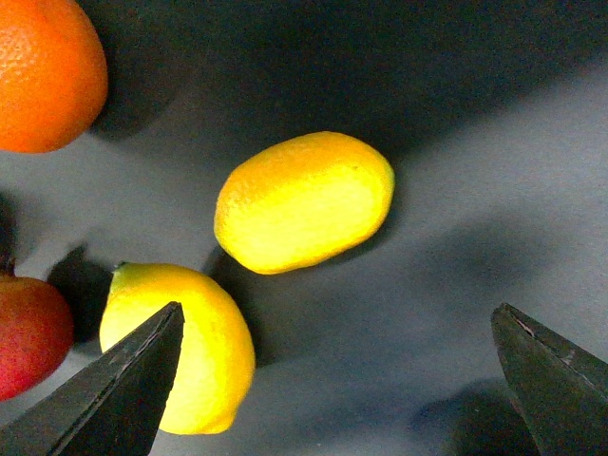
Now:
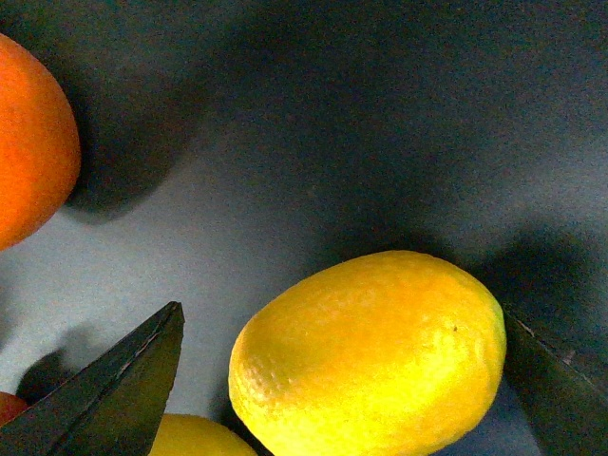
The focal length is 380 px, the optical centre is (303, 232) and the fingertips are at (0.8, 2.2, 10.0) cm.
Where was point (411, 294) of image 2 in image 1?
[333, 147]
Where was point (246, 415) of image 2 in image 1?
[222, 231]
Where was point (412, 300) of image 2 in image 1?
[332, 149]
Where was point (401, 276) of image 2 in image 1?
[329, 138]
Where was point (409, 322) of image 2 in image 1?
[328, 160]
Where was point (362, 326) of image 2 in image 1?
[300, 161]
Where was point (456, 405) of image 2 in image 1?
[352, 209]
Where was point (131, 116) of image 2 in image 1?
[148, 54]
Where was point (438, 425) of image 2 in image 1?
[341, 220]
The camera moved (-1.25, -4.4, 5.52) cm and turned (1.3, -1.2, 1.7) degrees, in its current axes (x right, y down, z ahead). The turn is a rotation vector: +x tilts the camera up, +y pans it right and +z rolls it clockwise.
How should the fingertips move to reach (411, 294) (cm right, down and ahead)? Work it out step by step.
Match in image 1: (333, 147)
Lens distortion: small
With the camera's turn undone = (333, 147) rotated by (-1.3, 1.2, -1.7) degrees = (338, 155)
Shift in y = 155 - 294 = -139 px
Pixels from centre = 155 - 232 = -77 px
Depth = (focal length * move down - pixels from centre * move ahead) / shift = (380 * (-4.4) - (-77) * 5.52) / (-139) = (-1672 - (-425.04)) / (-139) = -1246.96 / (-139) = 9.0 cm
Right of the camera = (x - centre x) * depth / focal length = (411 - 303) * 9.0 / 380 = 2.6 cm
Down from the camera = (y - centre y) * depth / focal length = (294 - 232) * 9.0 / 380 = 1.5 cm
Offset = (right, down, depth) - fingertips = (2.6, 1.5, 9.0) - (0.8, 2.2, 10.0) = (1.8, -0.7, -1.0) cm
Would closing now pinch that exact spot? maybe
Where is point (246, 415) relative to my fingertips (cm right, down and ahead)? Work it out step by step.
Match in image 1: (222, 231)
Lens distortion: small
With the camera's turn undone = (222, 231) rotated by (-1.3, 1.2, -1.7) degrees = (230, 242)
Shift in y = 242 - 415 = -173 px
Pixels from centre = 242 - 232 = 10 px
Depth = (focal length * move down - pixels from centre * move ahead) / shift = (380 * (-4.4) - 10 * 5.52) / (-173) = (-1672 - 55.2) / (-173) = -1727.2 / (-173) = 10.0 cm
Right of the camera = (x - centre x) * depth / focal length = (246 - 303) * 10.0 / 380 = -1.5 cm
Down from the camera = (y - centre y) * depth / focal length = (415 - 232) * 10.0 / 380 = 4.8 cm
Offset = (right, down, depth) - fingertips = (-1.5, 4.8, 10.0) - (0.8, 2.2, 10.0) = (-2.3, 2.6, 0.0) cm
Would closing now pinch that exact spot? no
